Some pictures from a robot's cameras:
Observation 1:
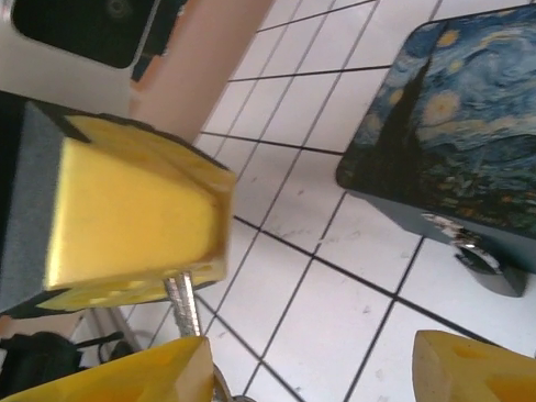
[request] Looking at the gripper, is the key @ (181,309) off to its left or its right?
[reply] left
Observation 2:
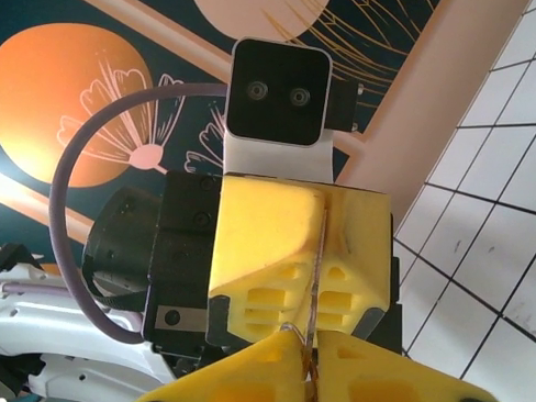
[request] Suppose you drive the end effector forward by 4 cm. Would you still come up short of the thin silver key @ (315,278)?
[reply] no
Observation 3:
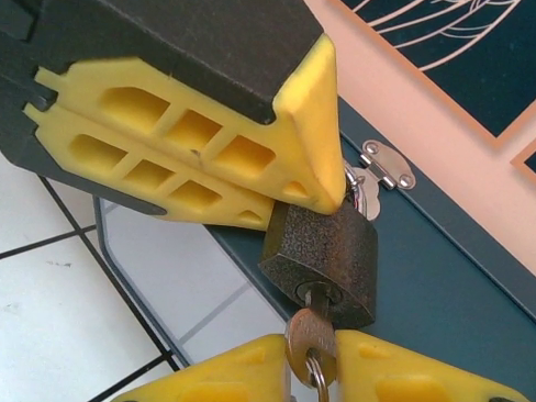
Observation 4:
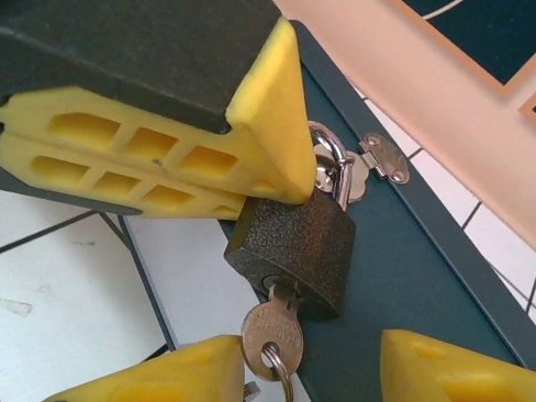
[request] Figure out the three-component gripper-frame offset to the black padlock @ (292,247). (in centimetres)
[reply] 0.4 left, 1.6 up, 1.7 forward
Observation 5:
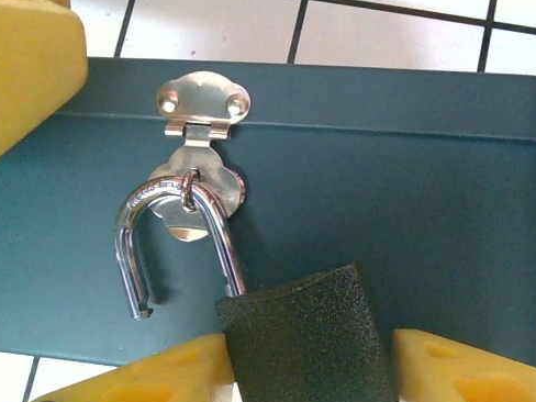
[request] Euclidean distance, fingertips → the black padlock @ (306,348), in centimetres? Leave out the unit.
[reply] 1.3
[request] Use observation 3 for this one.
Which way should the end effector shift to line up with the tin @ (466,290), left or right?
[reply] right
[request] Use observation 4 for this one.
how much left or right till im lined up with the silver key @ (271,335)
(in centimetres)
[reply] 0.9 left
